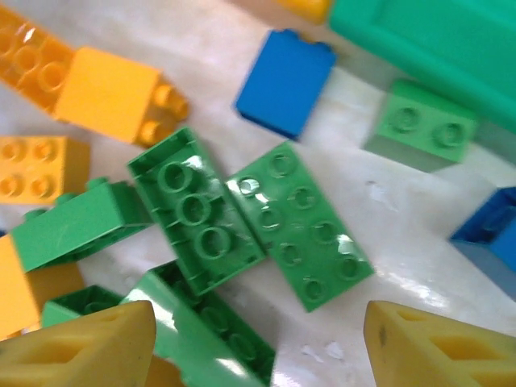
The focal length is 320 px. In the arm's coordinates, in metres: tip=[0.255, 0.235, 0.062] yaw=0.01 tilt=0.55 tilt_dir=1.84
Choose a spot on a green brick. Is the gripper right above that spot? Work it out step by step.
Green brick: at (425, 132)
Where the gripper would land: (277, 283)
Gap right in the picture ≈ 0.057 m
Gap up in the picture ≈ 0.059 m
Picture right, in the arm's axes = (cos(yaw), sin(yaw)) = (cos(0.01), sin(0.01)) = (1.000, 0.010)
Picture up, in the arm's axes = (-sin(yaw), cos(yaw)) = (-0.010, 1.000)
Move = gap right × picture right + gap up × picture up = 0.057 × (1.000, 0.010) + 0.059 × (-0.010, 1.000) = (0.056, 0.060) m
New position = tip + move = (0.255, 0.235) + (0.056, 0.060) = (0.311, 0.295) m
Distance to move = √(0.056² + 0.060²) = 0.082 m
Lined up (within 0.02 m)? 0.082 ≥ 0.02, so no
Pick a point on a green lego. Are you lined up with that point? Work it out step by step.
Green lego: at (321, 261)
Where the gripper would land: (277, 283)
Gap right in the picture ≈ 0.019 m
Gap up in the picture ≈ 0.013 m
Picture right, in the arm's axes = (cos(yaw), sin(yaw)) = (cos(0.01), sin(0.01)) = (1.000, 0.010)
Picture up, in the arm's axes = (-sin(yaw), cos(yaw)) = (-0.010, 1.000)
Move = gap right × picture right + gap up × picture up = 0.019 × (1.000, 0.010) + 0.013 × (-0.010, 1.000) = (0.019, 0.013) m
New position = tip + move = (0.255, 0.235) + (0.019, 0.013) = (0.274, 0.248) m
Distance to move = √(0.019² + 0.013²) = 0.023 m
Lined up (within 0.02 m)? 0.023 ≥ 0.02, so no
